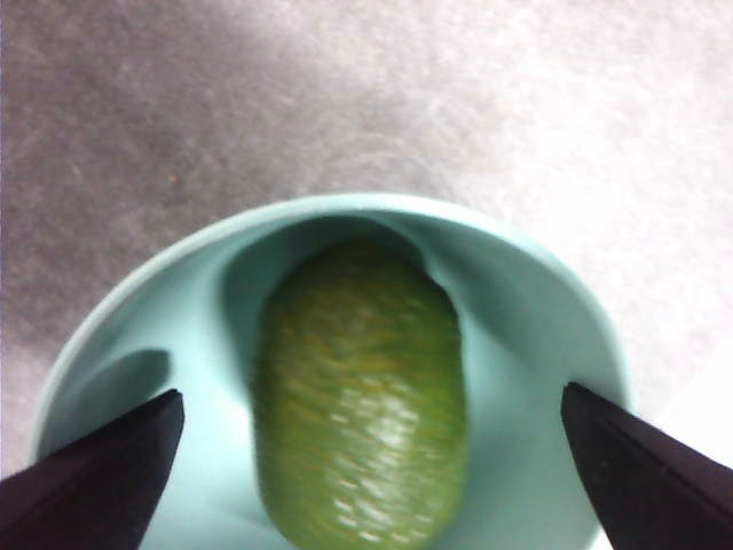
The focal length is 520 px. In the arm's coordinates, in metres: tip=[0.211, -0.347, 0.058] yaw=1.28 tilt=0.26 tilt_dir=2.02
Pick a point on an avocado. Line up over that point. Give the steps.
Avocado: at (361, 389)
Where the gripper would land: (379, 400)
Gap right in the image ≈ -0.006 m
Gap up in the image ≈ 0.007 m
Image right, in the arm's axes = (cos(yaw), sin(yaw)) = (cos(1.28), sin(1.28)) = (0.287, 0.958)
Image up, in the arm's axes = (-sin(yaw), cos(yaw)) = (-0.958, 0.287)
Move = gap right × image right + gap up × image up = -0.006 × (0.287, 0.958) + 0.007 × (-0.958, 0.287) = (-0.008, -0.004) m
Goal = tip + move = (0.211, -0.347) + (-0.008, -0.004) = (0.203, -0.351) m
Distance to move = √((-0.008)² + (-0.004)²) = 0.009 m
Lined up already (within 0.02 m)? 0.009 < 0.02, so yes
